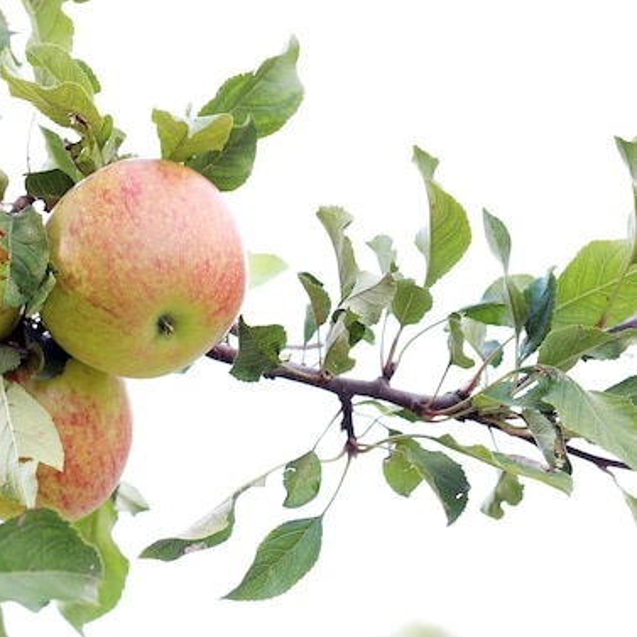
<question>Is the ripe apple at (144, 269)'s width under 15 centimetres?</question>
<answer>yes</answer>
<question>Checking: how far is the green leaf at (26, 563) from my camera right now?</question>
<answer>63.2 centimetres</answer>
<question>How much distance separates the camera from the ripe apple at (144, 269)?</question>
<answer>72.3 centimetres</answer>
